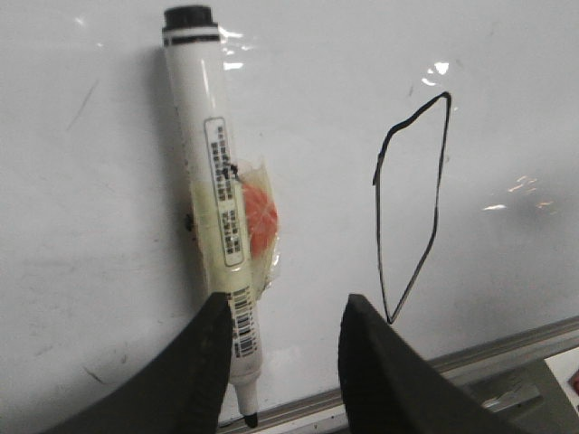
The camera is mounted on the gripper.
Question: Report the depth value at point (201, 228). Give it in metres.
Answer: That's 0.136 metres.

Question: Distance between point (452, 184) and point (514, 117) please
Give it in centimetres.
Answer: About 4.4 centimetres apart.

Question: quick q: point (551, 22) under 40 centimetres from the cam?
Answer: Yes

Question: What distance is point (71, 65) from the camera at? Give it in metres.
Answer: That's 0.128 metres.

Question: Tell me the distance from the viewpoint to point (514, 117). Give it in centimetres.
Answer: Roughly 20.8 centimetres.

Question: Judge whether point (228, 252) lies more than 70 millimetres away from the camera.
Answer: Yes

